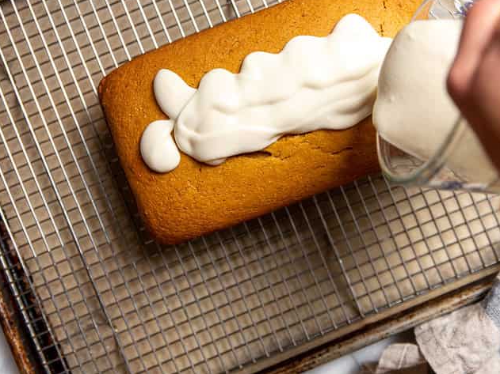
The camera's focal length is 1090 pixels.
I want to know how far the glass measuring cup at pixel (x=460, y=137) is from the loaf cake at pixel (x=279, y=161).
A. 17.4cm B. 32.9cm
A.
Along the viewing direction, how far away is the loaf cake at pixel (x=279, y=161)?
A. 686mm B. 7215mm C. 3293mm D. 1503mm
A.
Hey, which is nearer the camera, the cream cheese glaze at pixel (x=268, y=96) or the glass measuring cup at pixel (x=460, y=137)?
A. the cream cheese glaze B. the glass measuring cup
B.
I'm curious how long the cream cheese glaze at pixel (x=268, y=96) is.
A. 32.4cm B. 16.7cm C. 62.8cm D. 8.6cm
B.
